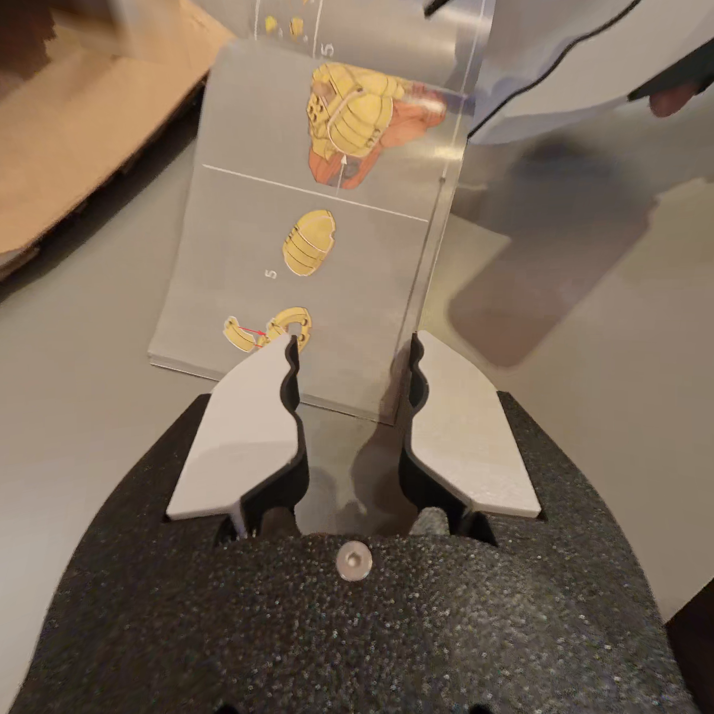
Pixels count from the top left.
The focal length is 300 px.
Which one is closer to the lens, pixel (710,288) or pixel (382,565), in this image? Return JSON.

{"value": "pixel (382,565)"}

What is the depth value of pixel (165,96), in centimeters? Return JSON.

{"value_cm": 17.4}

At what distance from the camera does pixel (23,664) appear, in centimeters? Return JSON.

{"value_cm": 13.2}

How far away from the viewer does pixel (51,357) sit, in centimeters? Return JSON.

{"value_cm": 15.3}

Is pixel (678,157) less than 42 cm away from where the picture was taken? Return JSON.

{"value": true}

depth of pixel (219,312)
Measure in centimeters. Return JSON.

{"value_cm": 15.4}

